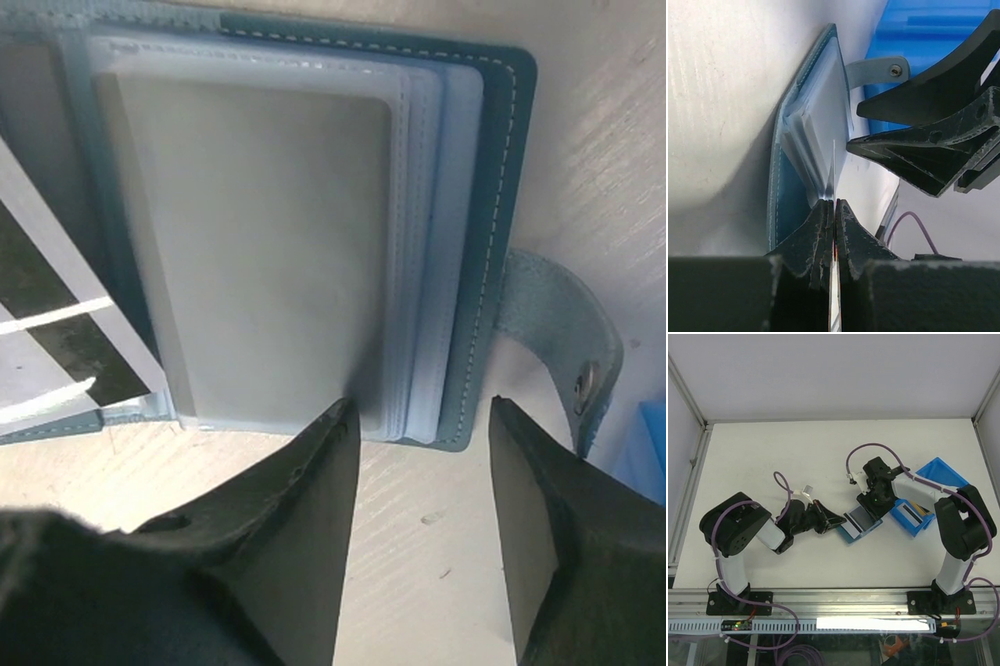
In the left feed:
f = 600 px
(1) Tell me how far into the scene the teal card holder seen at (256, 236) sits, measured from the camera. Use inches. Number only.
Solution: 5.0
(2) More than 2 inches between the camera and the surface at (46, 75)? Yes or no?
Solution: yes
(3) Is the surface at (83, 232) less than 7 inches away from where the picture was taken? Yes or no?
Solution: yes
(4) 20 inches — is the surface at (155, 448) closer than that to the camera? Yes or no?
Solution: yes
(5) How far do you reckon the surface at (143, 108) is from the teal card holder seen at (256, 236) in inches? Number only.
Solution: 1.2
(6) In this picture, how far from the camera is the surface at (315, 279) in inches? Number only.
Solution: 5.1
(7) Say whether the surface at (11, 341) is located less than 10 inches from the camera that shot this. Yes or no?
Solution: yes
